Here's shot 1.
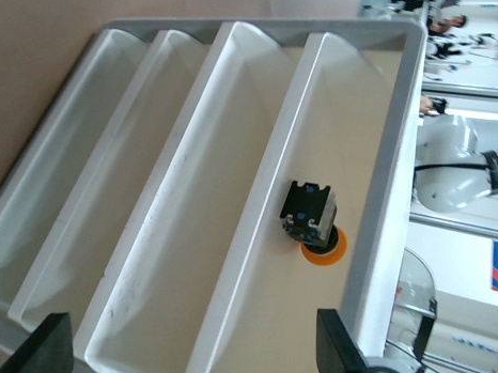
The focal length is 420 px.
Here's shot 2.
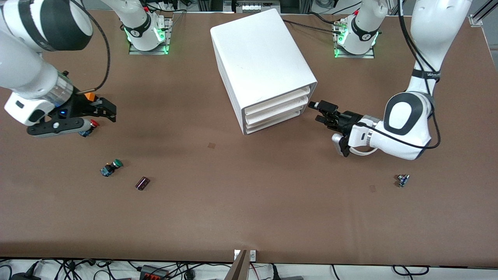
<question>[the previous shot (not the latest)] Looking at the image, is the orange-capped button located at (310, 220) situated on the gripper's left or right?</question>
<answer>Right</answer>
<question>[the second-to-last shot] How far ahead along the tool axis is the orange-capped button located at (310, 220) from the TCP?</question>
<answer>11.3 centimeters</answer>
